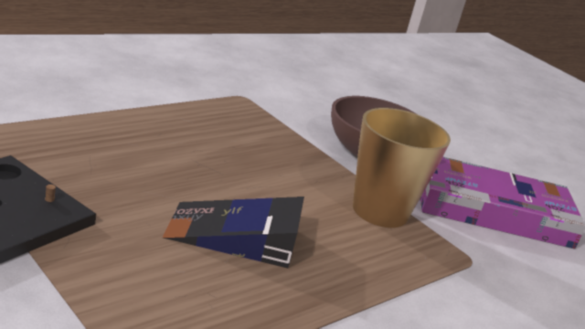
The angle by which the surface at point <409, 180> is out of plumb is 9°.
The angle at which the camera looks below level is 27°.
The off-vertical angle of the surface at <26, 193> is 90°.
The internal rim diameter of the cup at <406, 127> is 2.3 inches.
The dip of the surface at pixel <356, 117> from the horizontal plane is 58°.
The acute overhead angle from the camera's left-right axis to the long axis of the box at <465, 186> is 6°.
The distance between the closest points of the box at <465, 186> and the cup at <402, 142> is 0.5 inches.
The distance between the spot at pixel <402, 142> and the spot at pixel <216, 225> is 6.3 inches.
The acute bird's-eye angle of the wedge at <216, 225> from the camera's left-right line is 6°.
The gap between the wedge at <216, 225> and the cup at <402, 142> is 2.0 inches.
